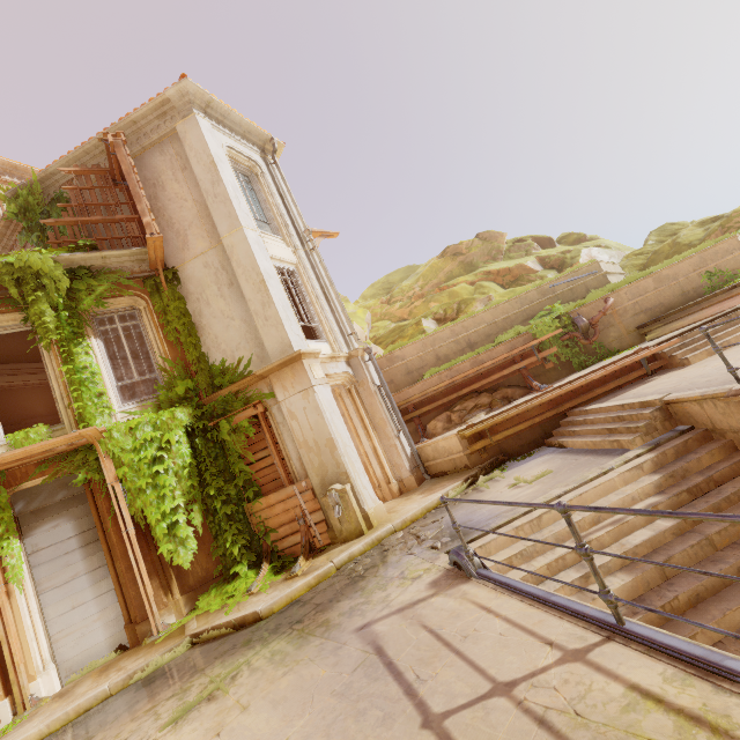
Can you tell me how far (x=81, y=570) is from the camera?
25.7ft

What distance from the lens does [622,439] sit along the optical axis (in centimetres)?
683

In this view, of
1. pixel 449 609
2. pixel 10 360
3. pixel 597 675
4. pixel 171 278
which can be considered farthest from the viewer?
pixel 10 360

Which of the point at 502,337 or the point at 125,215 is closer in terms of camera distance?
the point at 125,215

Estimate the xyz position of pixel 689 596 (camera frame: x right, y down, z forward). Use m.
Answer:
(3.72, 2.63, 4.30)

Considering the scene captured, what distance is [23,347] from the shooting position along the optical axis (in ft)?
35.6

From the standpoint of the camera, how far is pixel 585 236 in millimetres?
25875

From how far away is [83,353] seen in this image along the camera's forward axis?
8.95 meters

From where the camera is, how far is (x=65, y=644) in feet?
24.1

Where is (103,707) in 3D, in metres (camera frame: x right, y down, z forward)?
(-4.18, 5.28, 5.80)

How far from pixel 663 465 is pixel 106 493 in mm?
10972

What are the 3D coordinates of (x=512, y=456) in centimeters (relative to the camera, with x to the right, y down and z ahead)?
(386, 233, 1001)

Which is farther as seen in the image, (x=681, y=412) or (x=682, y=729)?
(x=681, y=412)

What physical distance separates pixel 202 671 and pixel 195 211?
10.5m

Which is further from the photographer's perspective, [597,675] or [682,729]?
[597,675]

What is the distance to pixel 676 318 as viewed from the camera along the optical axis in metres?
11.4

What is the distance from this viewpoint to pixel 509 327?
1438 centimetres

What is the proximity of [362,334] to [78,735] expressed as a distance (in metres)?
15.4

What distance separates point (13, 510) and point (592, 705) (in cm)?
1028

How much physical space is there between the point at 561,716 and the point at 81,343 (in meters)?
11.0

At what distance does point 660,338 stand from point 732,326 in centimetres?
171

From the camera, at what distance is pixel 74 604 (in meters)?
7.61

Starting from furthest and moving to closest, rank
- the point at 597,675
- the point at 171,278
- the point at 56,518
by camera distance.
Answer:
the point at 171,278, the point at 56,518, the point at 597,675
